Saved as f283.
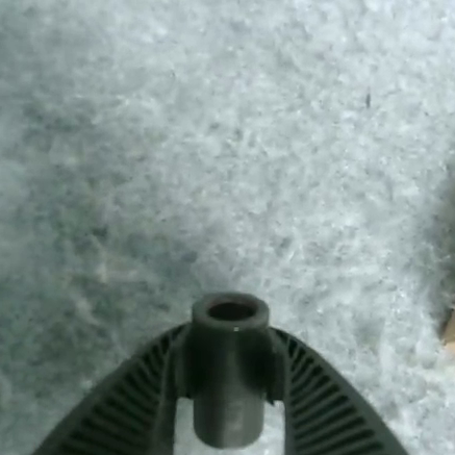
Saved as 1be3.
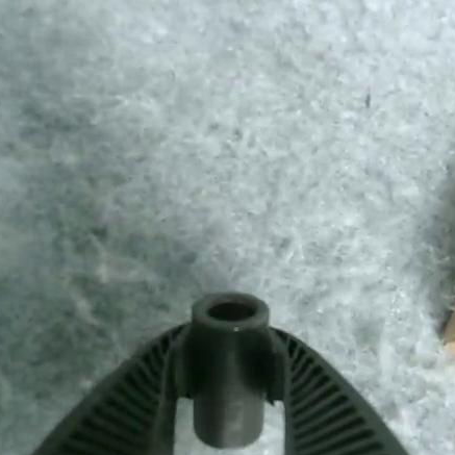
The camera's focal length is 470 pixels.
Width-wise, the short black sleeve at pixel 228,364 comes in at 2.5 cm.
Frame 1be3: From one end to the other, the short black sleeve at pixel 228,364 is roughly 3.9 cm.
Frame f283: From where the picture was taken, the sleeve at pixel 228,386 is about 11.3 cm away.
